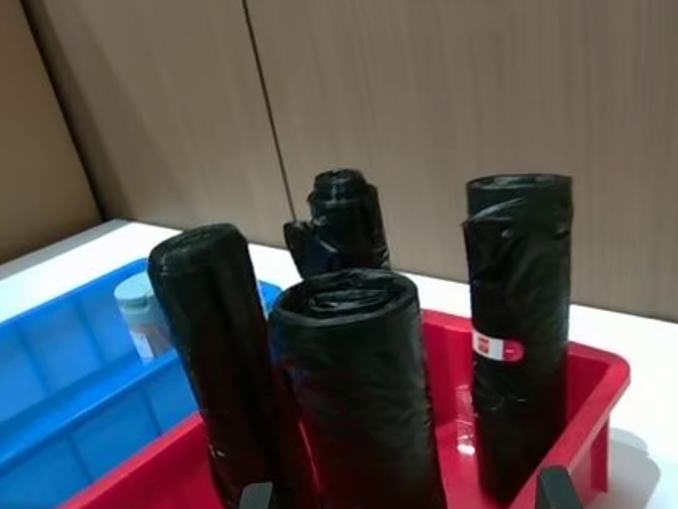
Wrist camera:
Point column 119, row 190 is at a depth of 88cm.
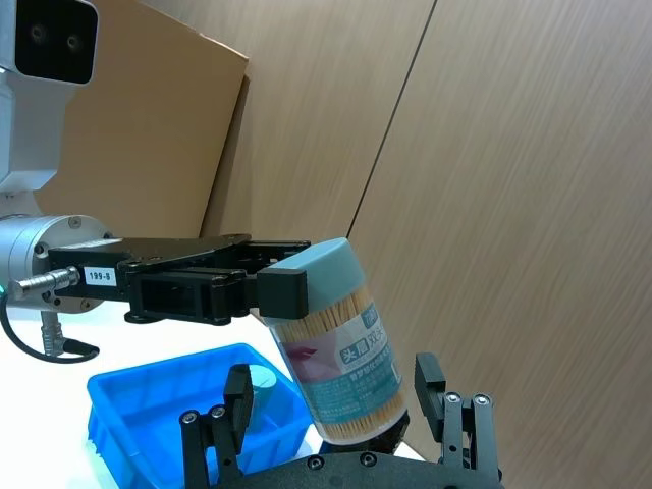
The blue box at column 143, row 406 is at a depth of 50cm.
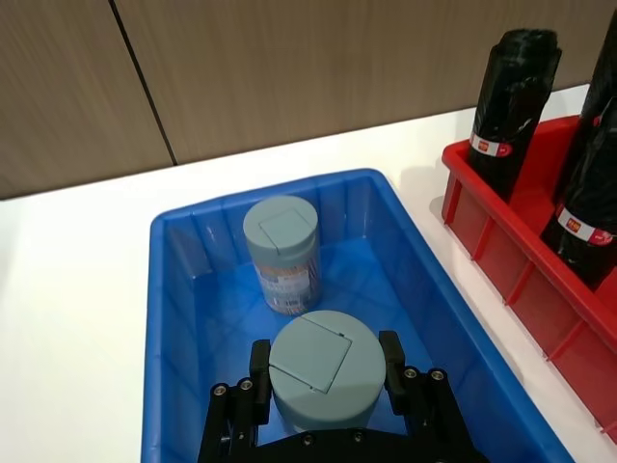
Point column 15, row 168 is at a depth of 39cm.
